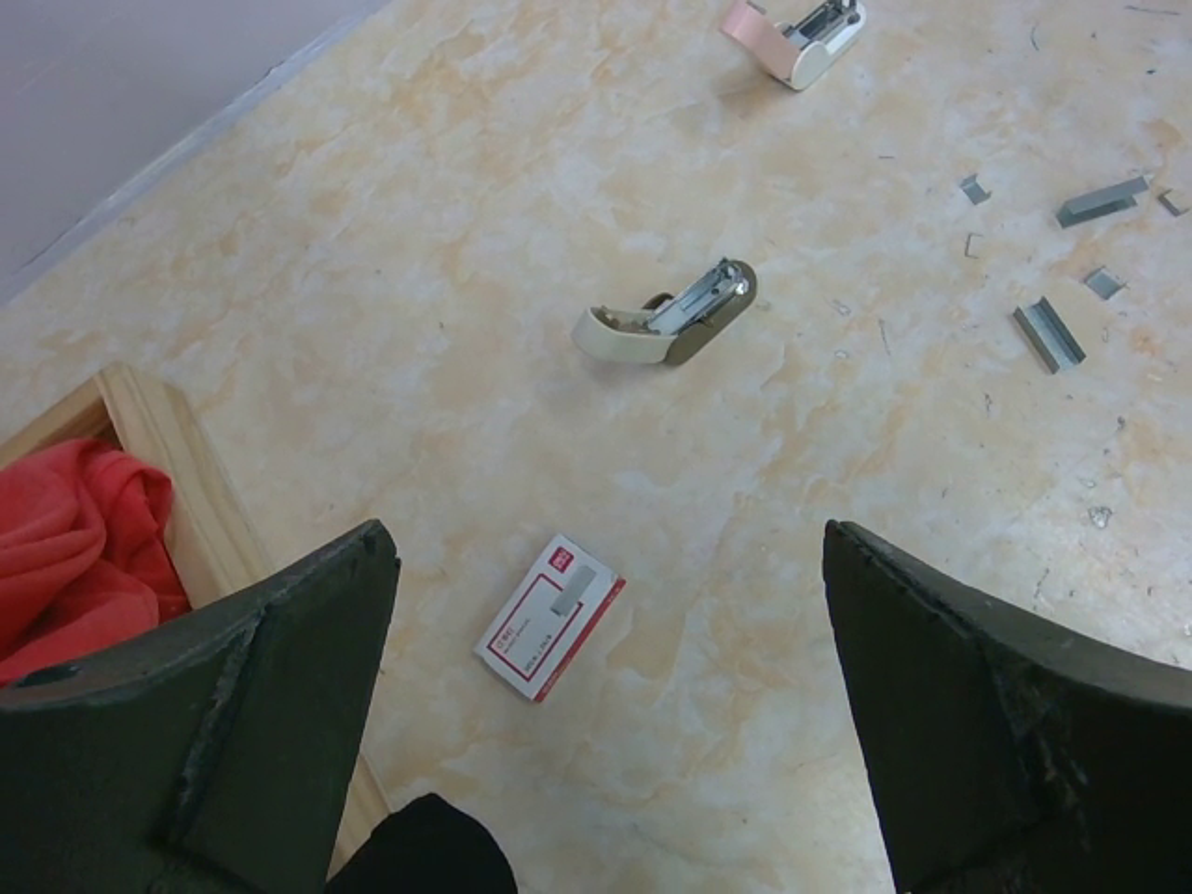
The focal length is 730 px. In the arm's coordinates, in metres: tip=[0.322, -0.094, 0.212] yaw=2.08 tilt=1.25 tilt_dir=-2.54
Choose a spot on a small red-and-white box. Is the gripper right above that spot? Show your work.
Small red-and-white box: at (568, 587)
Where the gripper would land: (729, 643)
Offset right in the image: about -0.070 m
Offset up in the image: about 0.026 m
Image right, in the arm's axes = (cos(yaw), sin(yaw)) = (cos(2.08), sin(2.08)) = (-0.487, 0.873)
Image up, in the arm's axes = (-sin(yaw), cos(yaw)) = (-0.873, -0.487)
Move = offset right * image right + offset up * image up = -0.070 * (-0.487, 0.873) + 0.026 * (-0.873, -0.487) = (0.011, -0.074) m
Goal = tip + move = (0.322, -0.094) + (0.011, -0.074) = (0.333, -0.168) m
Length of the move = sqrt(0.011^2 + (-0.074)^2) = 0.075 m
Lined up (within 0.02 m)? 0.075 >= 0.02, so no
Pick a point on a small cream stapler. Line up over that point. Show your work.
Small cream stapler: at (796, 54)
Where the gripper would land: (729, 643)
Offset right in the image: about 0.057 m
Offset up in the image: about 0.296 m
Image right, in the arm's axes = (cos(yaw), sin(yaw)) = (cos(2.08), sin(2.08)) = (-0.487, 0.873)
Image up, in the arm's axes = (-sin(yaw), cos(yaw)) = (-0.873, -0.487)
Move = offset right * image right + offset up * image up = 0.057 * (-0.487, 0.873) + 0.296 * (-0.873, -0.487) = (-0.286, -0.094) m
Goal = tip + move = (0.322, -0.094) + (-0.286, -0.094) = (0.036, -0.188) m
Length of the move = sqrt((-0.286)^2 + (-0.094)^2) = 0.301 m
Lined up to begin with (within 0.02 m)? 0.301 >= 0.02, so no
